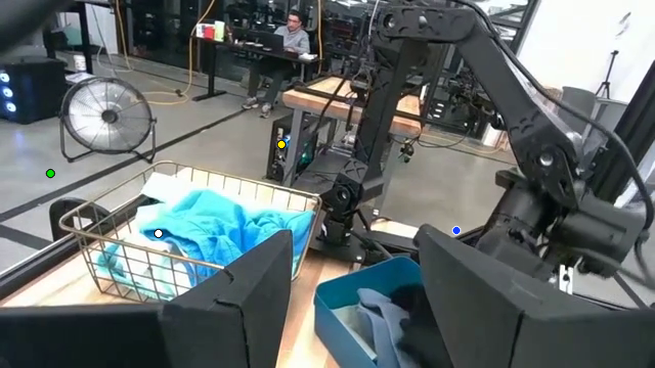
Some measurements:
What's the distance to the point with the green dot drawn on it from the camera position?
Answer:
It's 2.13 metres away.
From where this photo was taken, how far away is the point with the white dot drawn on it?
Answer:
0.40 metres.
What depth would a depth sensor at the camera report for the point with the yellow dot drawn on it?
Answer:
Close to 2.44 metres.
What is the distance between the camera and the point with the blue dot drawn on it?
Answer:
The camera is 2.50 metres from the point with the blue dot drawn on it.
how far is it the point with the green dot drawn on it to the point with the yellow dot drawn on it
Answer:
They're about 1.51 metres apart.
